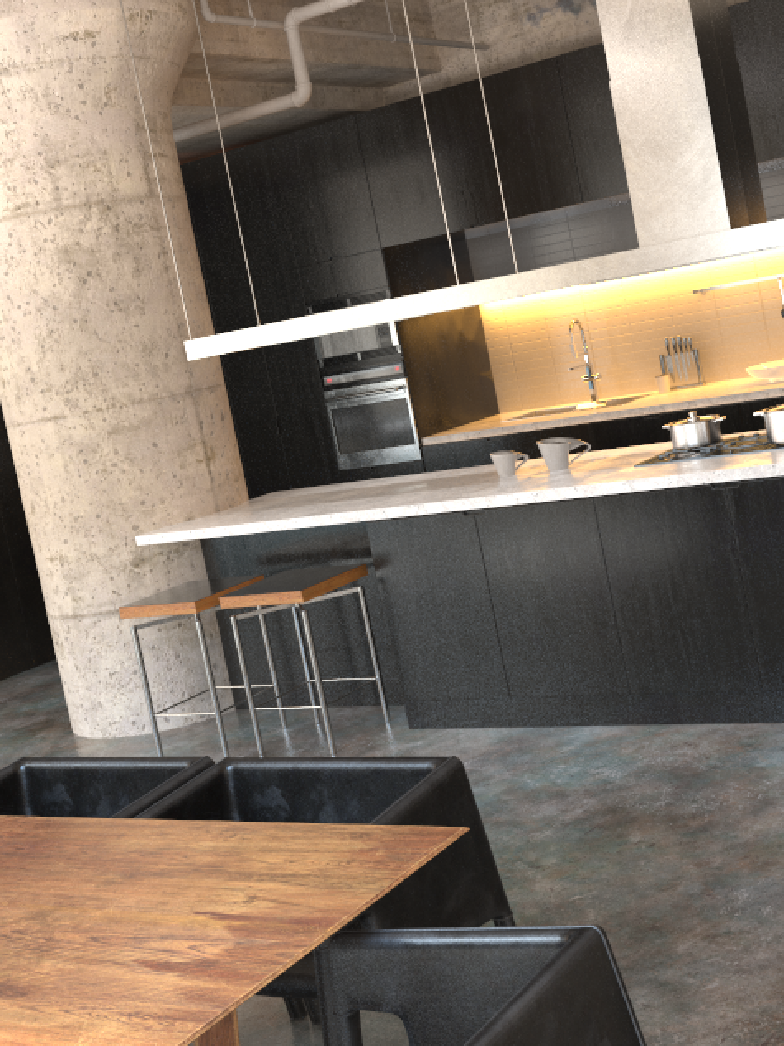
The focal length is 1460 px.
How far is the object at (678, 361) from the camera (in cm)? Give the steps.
Endpoints: (681, 336), (681, 387)
Physical size ≈ 32.2 cm
Size in the image = 387 - 336 = 51 px
Distance = focal length * physical size / size in the image = 1460 * 32.2 / 51 = 921.8 cm
